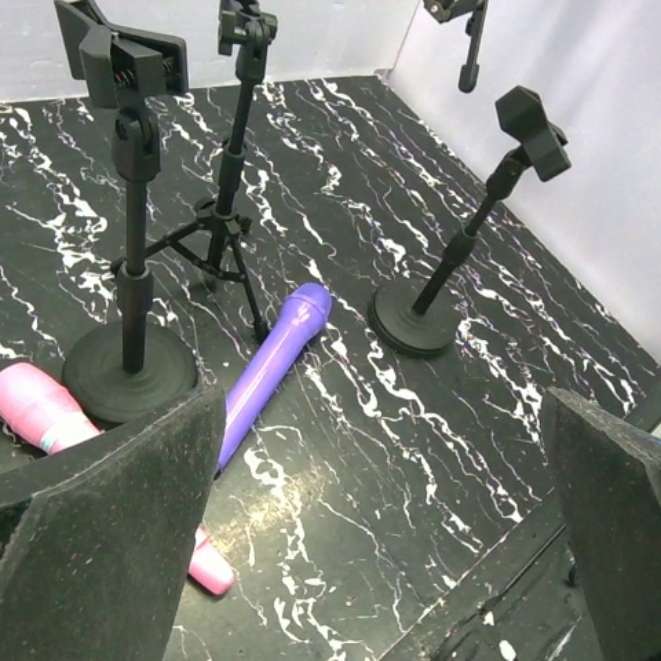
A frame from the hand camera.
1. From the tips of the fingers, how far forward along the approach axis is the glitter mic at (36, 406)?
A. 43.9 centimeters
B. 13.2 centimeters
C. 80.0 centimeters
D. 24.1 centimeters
B
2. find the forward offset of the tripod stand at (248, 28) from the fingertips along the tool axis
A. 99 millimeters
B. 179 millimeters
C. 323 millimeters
C
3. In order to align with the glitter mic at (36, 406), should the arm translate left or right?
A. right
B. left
B
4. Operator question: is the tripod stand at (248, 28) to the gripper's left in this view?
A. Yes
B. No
A
